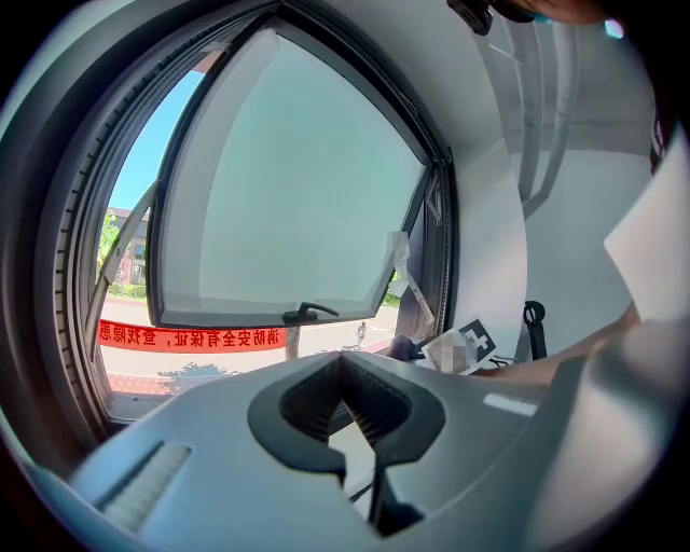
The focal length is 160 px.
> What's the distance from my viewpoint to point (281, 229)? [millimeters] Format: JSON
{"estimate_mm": 404}
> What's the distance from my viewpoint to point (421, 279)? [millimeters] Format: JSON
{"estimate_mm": 676}
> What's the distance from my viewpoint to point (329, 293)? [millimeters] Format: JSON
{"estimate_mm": 591}
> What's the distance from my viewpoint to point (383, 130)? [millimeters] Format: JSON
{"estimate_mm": 467}
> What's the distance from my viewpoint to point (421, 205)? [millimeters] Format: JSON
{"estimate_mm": 685}
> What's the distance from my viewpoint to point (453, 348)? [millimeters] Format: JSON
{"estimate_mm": 185}
